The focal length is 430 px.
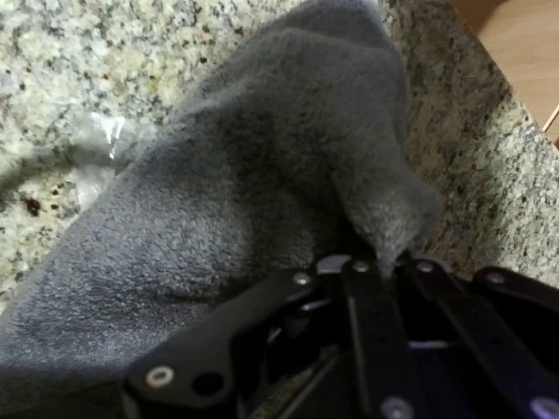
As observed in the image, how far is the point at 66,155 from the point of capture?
0.269m

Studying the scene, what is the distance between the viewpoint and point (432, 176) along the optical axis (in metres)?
0.391

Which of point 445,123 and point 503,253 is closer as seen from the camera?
point 445,123

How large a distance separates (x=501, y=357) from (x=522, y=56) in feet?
2.515

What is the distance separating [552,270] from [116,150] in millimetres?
491

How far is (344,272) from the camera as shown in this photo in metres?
0.124

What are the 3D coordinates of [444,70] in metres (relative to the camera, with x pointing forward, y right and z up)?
(0.375, 0.147, 0.124)

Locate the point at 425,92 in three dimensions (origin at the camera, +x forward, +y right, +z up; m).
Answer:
(0.372, 0.129, 0.103)

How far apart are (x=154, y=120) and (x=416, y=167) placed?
22.9cm

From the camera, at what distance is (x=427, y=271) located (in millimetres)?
126

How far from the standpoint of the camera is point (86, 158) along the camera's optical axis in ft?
0.894

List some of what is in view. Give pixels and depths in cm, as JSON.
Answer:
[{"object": "wooden cabinet", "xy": [547, 47], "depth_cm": 66.2}]

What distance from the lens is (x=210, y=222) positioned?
0.524ft

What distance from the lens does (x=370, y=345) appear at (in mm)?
86

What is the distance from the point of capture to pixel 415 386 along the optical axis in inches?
2.85

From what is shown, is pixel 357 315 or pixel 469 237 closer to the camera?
pixel 357 315

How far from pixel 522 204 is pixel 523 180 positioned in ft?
0.088
